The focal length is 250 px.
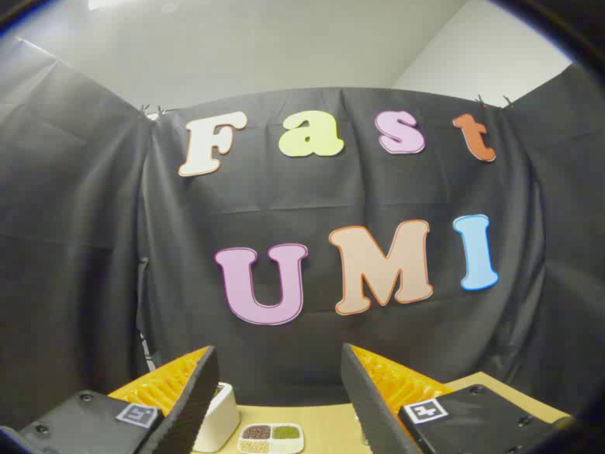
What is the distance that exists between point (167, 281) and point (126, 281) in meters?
0.139

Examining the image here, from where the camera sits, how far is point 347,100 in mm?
943

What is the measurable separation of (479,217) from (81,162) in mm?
1408

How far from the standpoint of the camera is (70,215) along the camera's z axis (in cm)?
48.2

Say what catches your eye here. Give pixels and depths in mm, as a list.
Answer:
- white cup (219,419): 368 mm

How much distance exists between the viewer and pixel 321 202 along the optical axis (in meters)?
0.804

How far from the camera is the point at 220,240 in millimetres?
766

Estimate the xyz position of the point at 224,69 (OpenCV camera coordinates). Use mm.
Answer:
(-650, -1642, 1774)

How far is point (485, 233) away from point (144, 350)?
1325 mm

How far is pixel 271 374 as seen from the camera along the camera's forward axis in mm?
682

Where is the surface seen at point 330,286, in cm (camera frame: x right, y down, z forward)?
(8.7, 20.4, 74.2)

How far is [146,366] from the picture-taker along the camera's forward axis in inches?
23.70

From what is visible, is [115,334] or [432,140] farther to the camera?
[432,140]

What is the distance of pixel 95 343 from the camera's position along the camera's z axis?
0.467 m

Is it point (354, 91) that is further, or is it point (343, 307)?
point (354, 91)

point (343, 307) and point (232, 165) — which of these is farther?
point (232, 165)

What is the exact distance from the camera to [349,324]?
2.366 feet

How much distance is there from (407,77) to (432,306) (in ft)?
7.996
